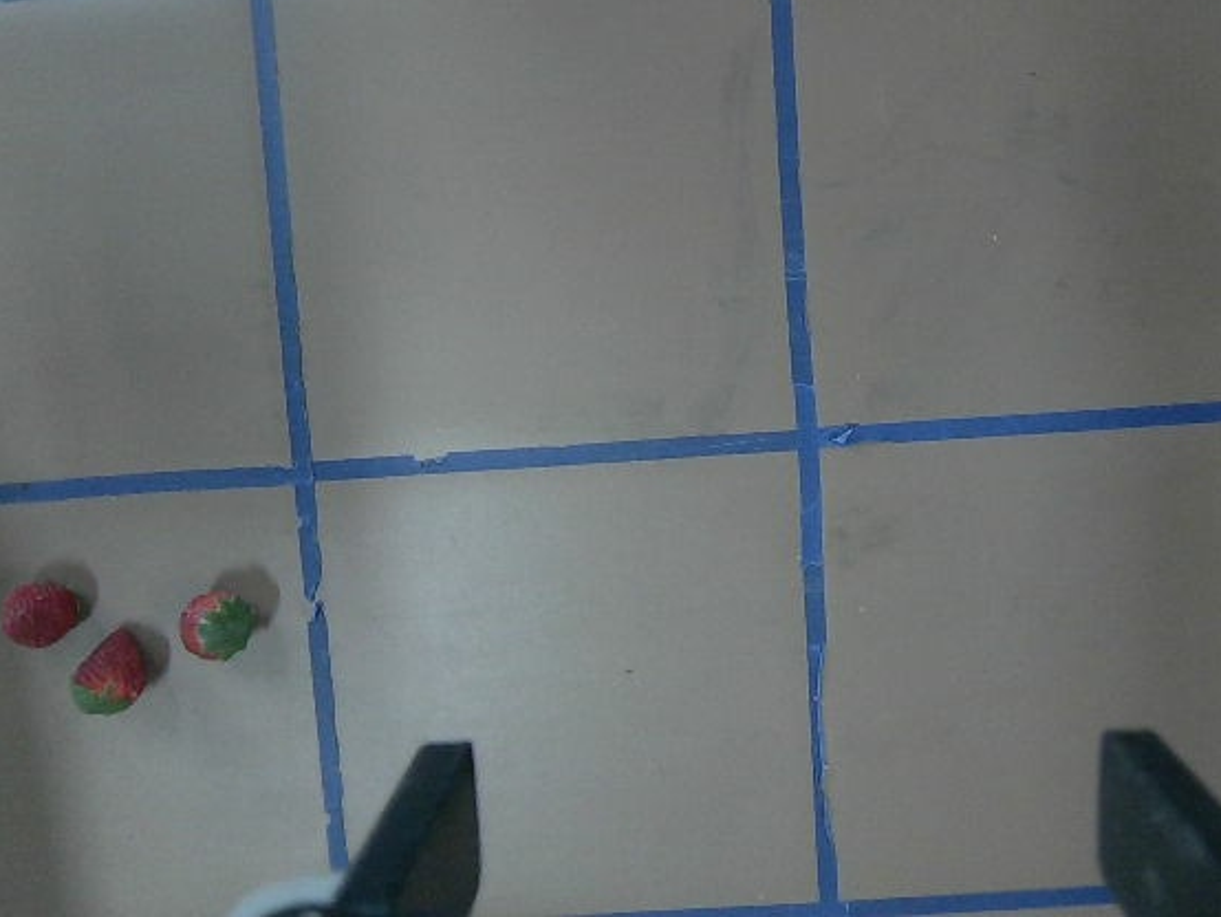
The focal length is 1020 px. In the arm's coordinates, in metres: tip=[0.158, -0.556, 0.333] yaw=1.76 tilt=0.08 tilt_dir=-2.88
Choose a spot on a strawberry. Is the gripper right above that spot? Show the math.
Strawberry: pixel (111, 680)
Going straight down, the gripper lands at: (741, 497)
Offset right in the picture ≈ -0.296 m
Offset up in the picture ≈ -0.077 m
Picture right, in the arm's axes = (cos(yaw), sin(yaw)) = (cos(1.76), sin(1.76)) = (-0.188, 0.982)
Picture up, in the arm's axes = (-sin(yaw), cos(yaw)) = (-0.982, -0.188)
Move = offset right · picture right + offset up · picture up = -0.296 · (-0.188, 0.982) + (-0.077) · (-0.982, -0.188) = (0.131, -0.276) m
New position = tip + move = (0.158, -0.556) + (0.131, -0.276) = (0.289, -0.832) m
Distance to move = √(0.131² + (-0.276)²) = 0.306 m
Lined up (within 0.02 m)? 0.306 ≥ 0.02, so no
